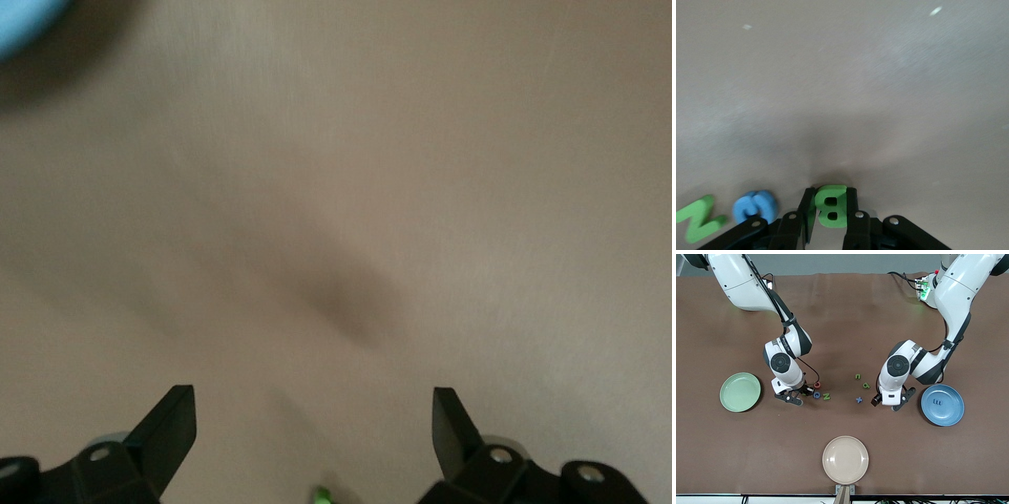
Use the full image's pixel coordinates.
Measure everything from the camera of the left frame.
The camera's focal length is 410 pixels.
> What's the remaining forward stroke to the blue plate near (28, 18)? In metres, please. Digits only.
0.007
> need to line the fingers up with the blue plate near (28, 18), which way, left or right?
left
